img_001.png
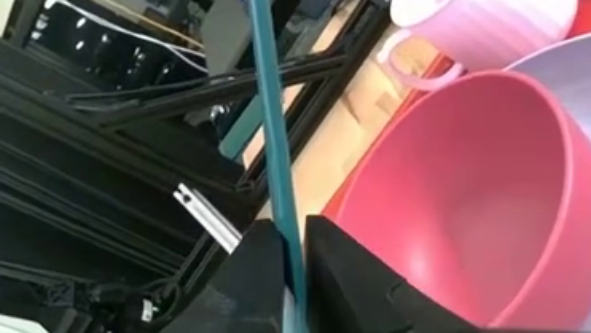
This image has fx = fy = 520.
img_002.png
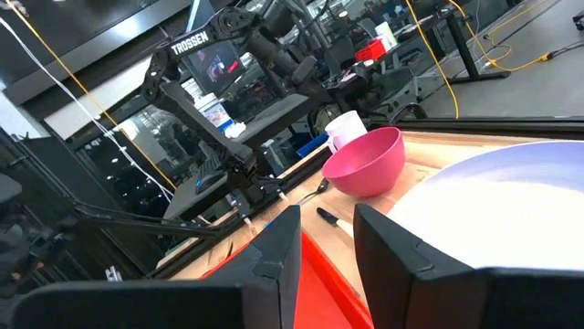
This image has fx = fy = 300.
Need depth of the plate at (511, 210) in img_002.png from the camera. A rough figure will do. about 325 mm
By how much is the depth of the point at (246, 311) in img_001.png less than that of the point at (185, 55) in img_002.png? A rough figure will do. 579 mm
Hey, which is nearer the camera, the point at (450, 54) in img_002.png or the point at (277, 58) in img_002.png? the point at (277, 58) in img_002.png
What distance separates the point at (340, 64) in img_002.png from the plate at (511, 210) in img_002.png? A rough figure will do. about 2953 mm
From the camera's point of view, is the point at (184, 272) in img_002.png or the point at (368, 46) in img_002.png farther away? the point at (368, 46) in img_002.png
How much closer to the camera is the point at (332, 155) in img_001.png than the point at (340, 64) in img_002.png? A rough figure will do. 2485 mm
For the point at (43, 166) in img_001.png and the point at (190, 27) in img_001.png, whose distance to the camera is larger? the point at (190, 27) in img_001.png
